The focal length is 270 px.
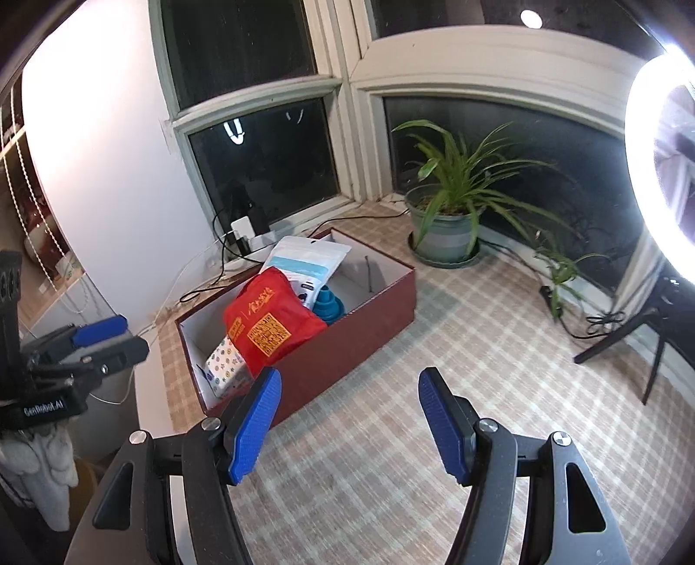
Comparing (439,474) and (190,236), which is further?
(190,236)

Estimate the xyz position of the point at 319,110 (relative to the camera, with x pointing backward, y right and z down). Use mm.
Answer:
(-566, -74, -496)

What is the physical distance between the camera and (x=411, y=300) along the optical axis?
368 mm

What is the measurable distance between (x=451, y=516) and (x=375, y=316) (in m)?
0.257

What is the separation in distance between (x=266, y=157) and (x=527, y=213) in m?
0.577

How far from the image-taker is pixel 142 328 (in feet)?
1.621

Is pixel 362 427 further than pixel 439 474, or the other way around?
pixel 362 427

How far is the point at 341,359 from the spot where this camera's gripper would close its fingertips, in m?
0.203

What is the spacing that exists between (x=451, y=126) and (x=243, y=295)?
1.687 feet

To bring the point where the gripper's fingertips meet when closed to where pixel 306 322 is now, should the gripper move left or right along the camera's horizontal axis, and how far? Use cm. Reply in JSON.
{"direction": "left", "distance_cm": 4.7}

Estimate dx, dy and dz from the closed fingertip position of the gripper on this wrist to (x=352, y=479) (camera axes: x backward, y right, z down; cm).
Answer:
(-12.4, 0.3, 16.1)

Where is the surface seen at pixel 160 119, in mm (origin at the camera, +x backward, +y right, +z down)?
(-322, -355, -343)

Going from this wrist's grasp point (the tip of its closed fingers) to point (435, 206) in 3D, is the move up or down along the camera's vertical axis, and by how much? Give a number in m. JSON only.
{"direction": "up", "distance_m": 0.172}

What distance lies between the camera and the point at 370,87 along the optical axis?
0.477 m

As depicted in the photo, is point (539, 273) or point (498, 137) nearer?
point (498, 137)

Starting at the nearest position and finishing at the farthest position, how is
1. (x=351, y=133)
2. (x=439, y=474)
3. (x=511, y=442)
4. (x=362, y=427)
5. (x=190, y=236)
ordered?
1. (x=511, y=442)
2. (x=439, y=474)
3. (x=362, y=427)
4. (x=190, y=236)
5. (x=351, y=133)

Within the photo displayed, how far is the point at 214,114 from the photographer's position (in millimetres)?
402

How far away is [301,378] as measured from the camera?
29.8cm

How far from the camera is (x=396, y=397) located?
12.68 inches

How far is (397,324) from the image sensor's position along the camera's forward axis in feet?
1.236

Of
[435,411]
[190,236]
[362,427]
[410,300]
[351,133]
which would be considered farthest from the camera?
[351,133]

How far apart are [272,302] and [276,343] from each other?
4.6cm

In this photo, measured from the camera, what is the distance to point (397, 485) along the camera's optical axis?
0.240 meters

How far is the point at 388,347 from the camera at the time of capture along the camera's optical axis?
1.245 ft

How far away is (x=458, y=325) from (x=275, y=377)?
33.9 centimetres

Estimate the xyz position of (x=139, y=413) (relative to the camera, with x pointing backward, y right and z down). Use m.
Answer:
(-0.336, -0.368, 0.196)

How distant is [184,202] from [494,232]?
0.656m
